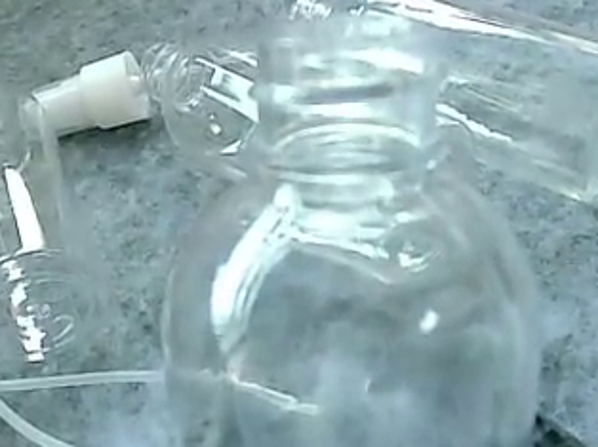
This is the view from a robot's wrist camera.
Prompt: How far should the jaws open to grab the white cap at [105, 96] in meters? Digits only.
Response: 0.02

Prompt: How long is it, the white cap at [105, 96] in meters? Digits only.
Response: 0.04

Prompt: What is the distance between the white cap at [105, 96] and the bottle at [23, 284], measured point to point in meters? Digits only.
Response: 0.07

